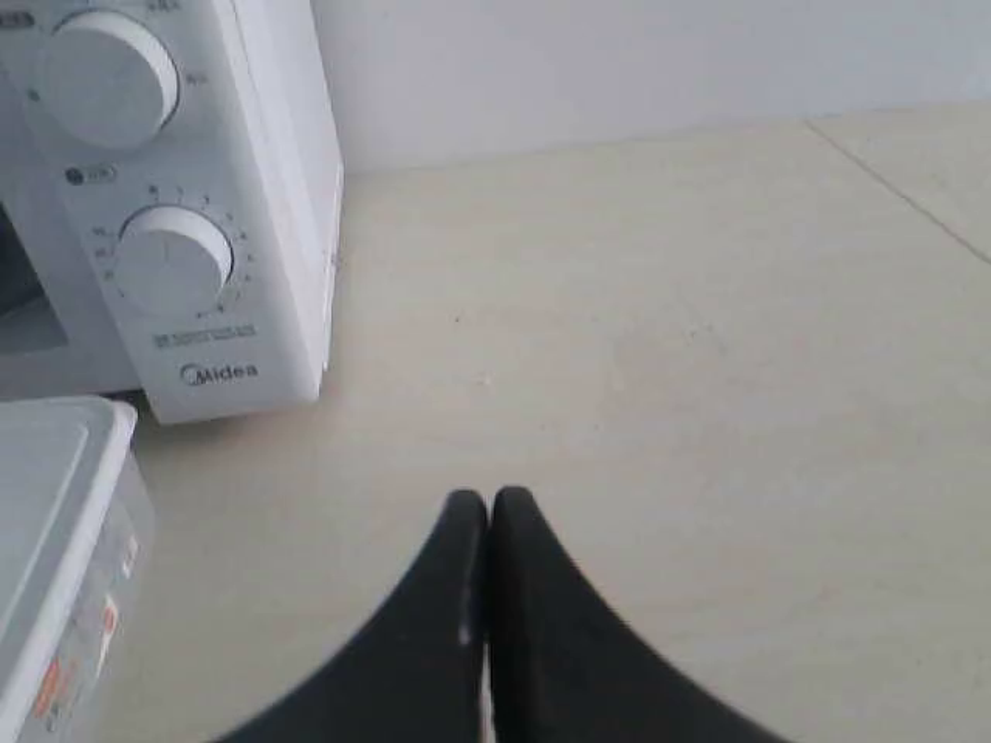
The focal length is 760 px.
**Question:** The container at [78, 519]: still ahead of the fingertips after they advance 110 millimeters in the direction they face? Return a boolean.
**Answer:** true

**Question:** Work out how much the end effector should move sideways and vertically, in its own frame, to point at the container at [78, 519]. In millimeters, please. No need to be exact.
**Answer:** 154 to the left, 93 down

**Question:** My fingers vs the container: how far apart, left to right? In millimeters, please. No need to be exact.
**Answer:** 154 to the left

